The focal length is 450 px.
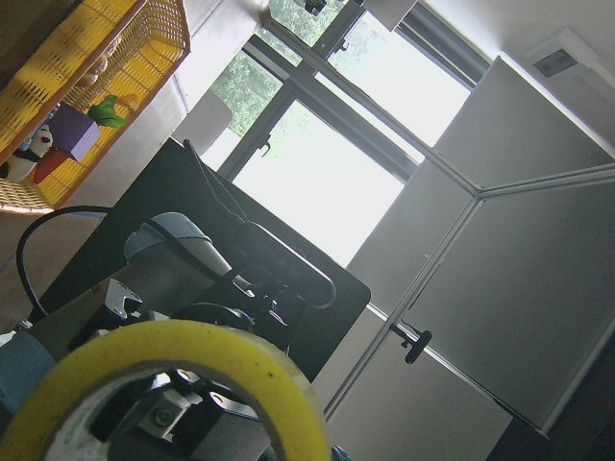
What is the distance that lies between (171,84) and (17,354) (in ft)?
3.113

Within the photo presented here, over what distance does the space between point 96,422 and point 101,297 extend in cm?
7.7

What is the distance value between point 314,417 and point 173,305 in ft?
0.784

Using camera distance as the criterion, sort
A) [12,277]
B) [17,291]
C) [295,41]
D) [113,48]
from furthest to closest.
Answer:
1. [295,41]
2. [17,291]
3. [12,277]
4. [113,48]

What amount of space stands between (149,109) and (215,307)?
0.903 m

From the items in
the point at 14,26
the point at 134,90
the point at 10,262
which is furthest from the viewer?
the point at 10,262

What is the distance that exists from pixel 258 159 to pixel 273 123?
0.254m

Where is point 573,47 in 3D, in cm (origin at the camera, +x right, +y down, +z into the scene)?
(142.4, -99.7, 238.7)

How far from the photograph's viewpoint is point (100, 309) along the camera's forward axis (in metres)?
0.217

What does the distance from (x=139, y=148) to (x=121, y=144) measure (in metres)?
0.151

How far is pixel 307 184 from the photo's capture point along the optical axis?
294.6 cm

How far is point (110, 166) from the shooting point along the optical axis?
1.105 metres

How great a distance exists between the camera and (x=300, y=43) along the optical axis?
4.699 ft

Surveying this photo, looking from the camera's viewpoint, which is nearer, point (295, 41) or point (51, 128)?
point (51, 128)

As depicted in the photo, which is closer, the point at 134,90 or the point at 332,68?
the point at 134,90

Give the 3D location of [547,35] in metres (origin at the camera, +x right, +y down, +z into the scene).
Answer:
(1.337, -1.108, 2.486)

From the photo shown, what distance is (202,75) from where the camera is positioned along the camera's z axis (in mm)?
1264

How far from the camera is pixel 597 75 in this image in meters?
2.484

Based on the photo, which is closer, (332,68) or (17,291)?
(17,291)

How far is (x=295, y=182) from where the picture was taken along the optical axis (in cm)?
293.7

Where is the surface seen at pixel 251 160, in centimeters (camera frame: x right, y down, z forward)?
(-36.7, -46.9, 290.0)

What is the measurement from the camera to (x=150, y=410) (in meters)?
0.196

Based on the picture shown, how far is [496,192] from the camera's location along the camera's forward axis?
1.454 meters
